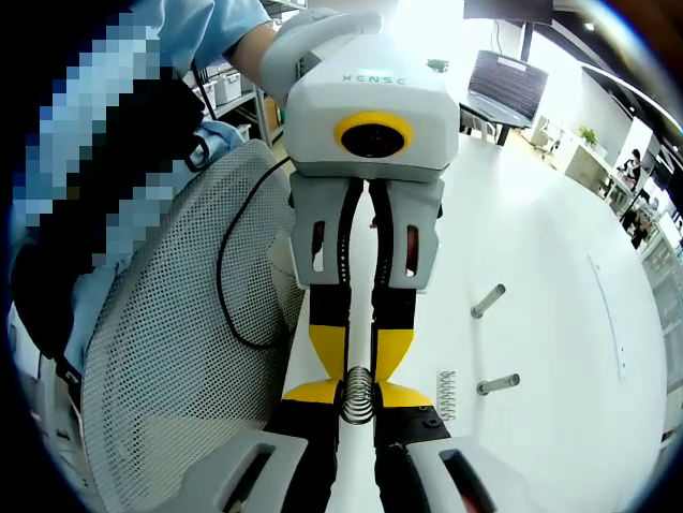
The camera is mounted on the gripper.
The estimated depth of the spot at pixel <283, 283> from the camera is 0.27 m.
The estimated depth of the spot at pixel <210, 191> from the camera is 0.19 m.
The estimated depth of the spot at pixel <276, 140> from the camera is 2.20 m.
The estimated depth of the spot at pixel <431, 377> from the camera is 0.19 m.
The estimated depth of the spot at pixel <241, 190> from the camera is 0.22 m.
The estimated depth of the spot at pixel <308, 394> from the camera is 0.08 m.
